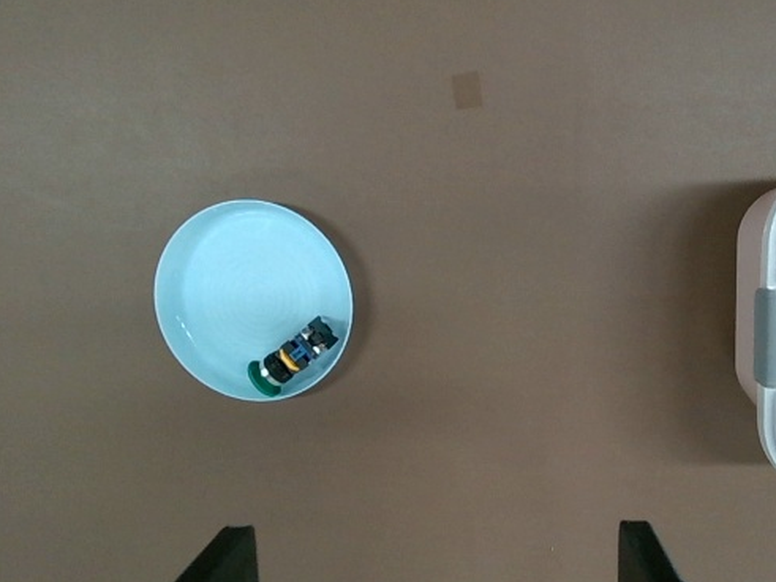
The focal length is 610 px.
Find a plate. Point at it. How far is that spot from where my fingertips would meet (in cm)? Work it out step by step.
Where the fingertips would meet: pixel (442, 534), depth ≈ 16.4 cm
Plate: pixel (245, 272), depth ≈ 56.5 cm
Forward = object depth − fingertip depth = 56.5 − 16.4 = 40.1 cm
Right of the fingertips ≈ -20.7 cm
Down from the fingertips ≈ -9.0 cm
Straight-line distance = √(forward² + right² + down²) = √(40.1² + (-20.7)² + (-9.0)²) = 46.0 cm
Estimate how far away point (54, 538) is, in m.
0.628
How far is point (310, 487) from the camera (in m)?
0.597
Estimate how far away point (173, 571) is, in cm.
62.5
